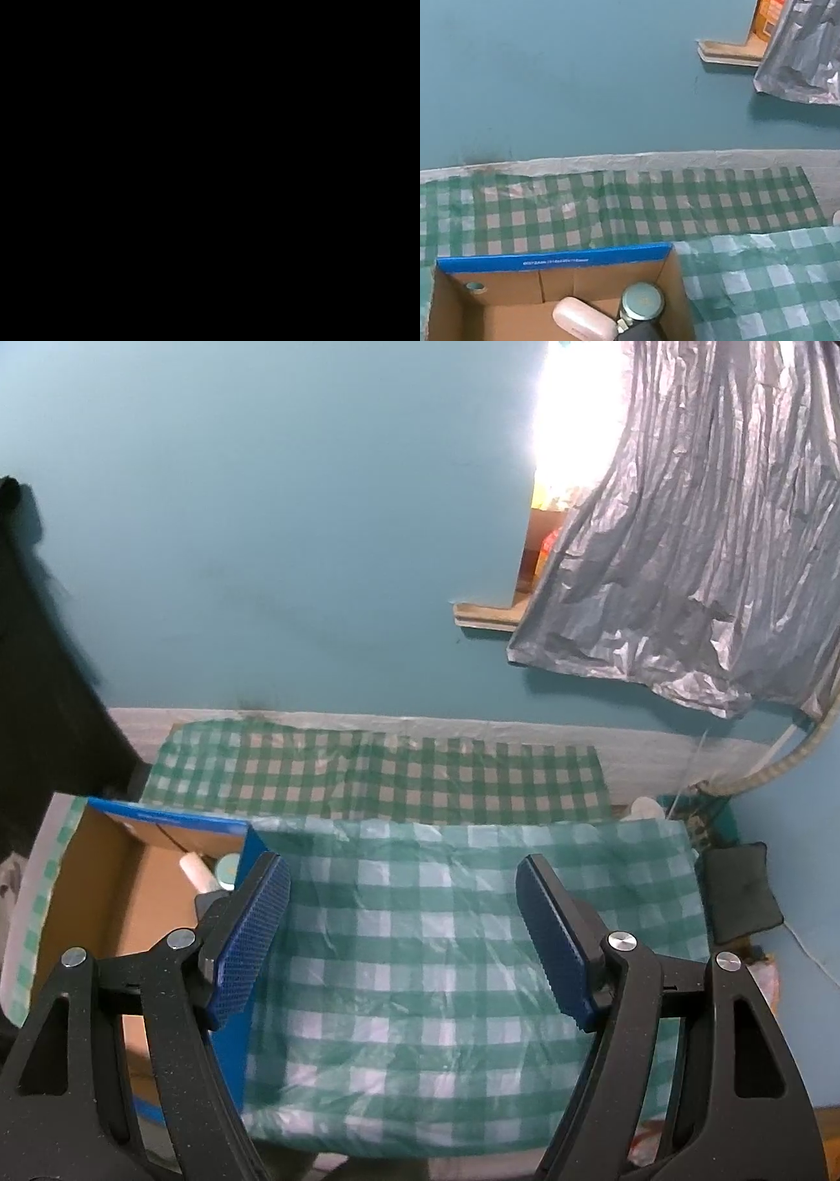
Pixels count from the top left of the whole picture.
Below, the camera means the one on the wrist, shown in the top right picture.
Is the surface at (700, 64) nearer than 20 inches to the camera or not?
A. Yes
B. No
B. No

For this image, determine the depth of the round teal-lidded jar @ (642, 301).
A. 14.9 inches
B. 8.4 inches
A. 14.9 inches

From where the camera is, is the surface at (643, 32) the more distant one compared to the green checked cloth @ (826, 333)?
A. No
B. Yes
B. Yes

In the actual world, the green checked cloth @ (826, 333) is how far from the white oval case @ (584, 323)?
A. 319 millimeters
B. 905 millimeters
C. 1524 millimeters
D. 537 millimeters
A. 319 millimeters

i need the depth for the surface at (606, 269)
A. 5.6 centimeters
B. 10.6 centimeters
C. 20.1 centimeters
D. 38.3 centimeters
D. 38.3 centimeters

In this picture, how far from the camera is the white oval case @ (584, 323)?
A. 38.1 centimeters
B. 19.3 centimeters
A. 38.1 centimeters

